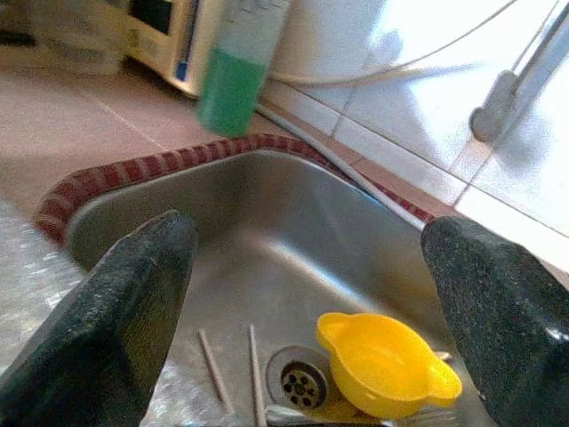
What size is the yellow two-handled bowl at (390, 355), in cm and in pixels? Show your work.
Actual size ≈ 9.7 cm
Opposite edges: (346, 400), (415, 331)
Size in the image = √((415 − 346)² + (400 − 331)²) = 98 px
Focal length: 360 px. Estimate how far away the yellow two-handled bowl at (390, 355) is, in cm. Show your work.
Distance = focal length × actual size / size in the image = 360 × 9.7 / 98 = 35.6 cm
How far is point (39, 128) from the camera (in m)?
0.276
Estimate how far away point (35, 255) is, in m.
0.158
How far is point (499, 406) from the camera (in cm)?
6.7
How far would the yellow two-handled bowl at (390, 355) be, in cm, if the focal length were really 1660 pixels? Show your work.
Distance = focal length × actual size / size in the image = 1660 × 9.7 / 98 = 164.3 cm
